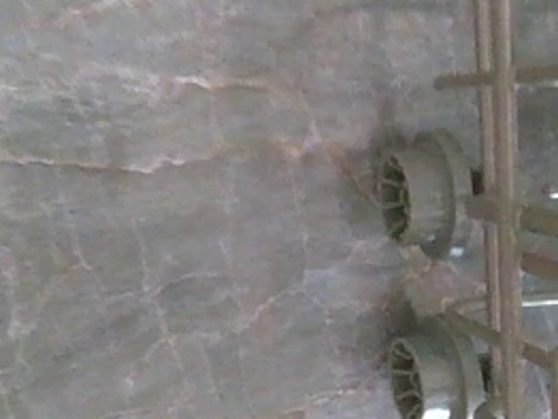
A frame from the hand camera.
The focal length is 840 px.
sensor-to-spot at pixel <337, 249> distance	24 centimeters
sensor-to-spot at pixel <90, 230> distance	23 centimeters
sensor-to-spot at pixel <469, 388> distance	22 centimeters
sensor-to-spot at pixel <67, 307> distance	23 centimeters
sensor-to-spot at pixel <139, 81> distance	23 centimeters
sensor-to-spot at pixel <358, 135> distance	24 centimeters
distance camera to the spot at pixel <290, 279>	24 centimeters
